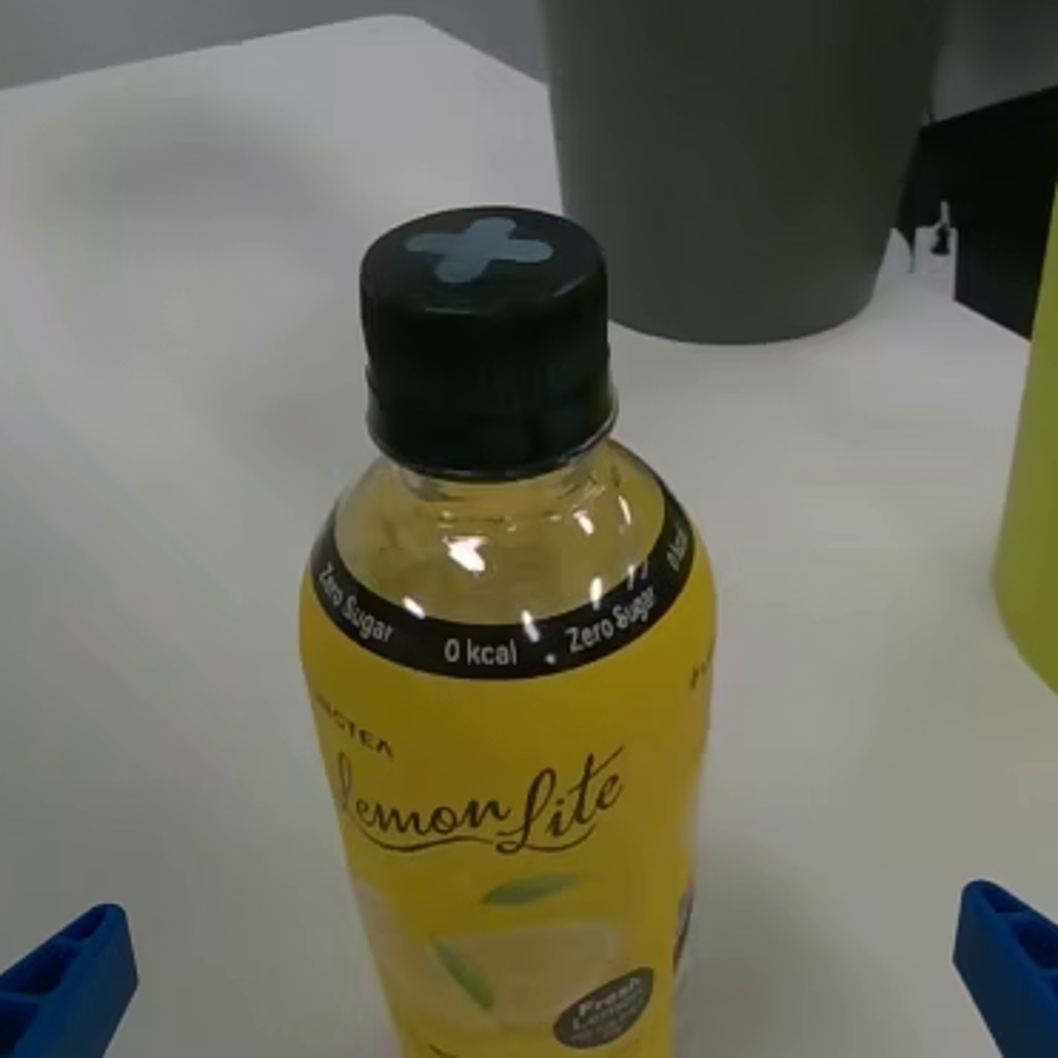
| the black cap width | 28 mm. |
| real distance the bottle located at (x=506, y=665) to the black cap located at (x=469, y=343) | 41 mm. |
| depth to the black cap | 127 mm. |
